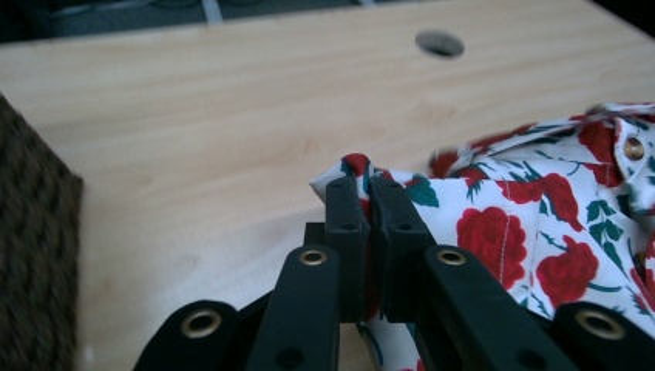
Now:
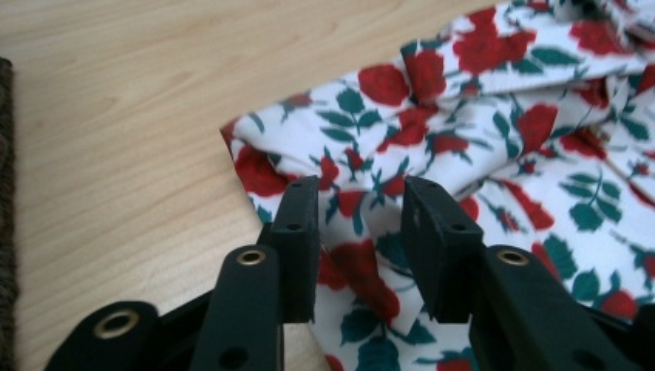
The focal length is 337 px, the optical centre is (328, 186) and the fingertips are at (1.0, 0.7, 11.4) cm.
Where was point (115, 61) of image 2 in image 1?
[194, 192]
